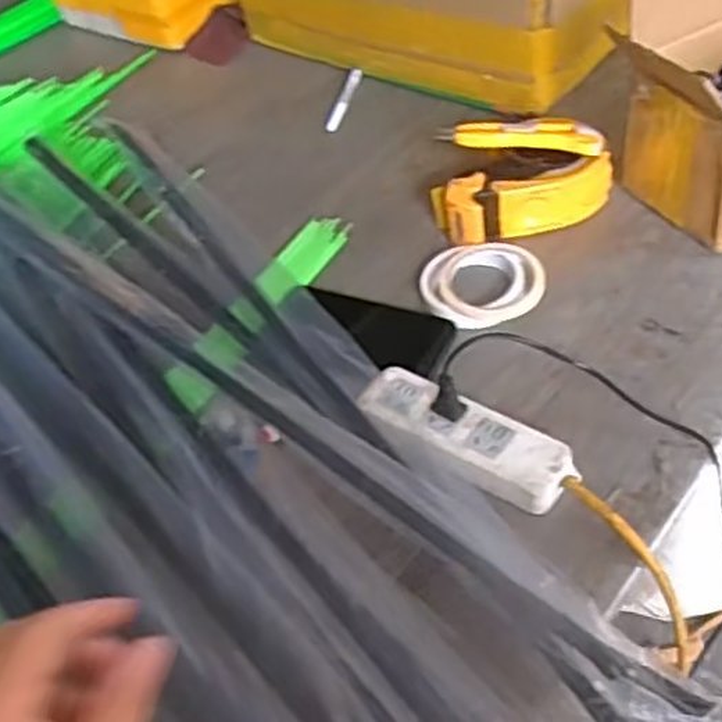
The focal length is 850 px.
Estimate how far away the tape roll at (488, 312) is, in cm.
76.4
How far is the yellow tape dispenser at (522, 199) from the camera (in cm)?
83.2
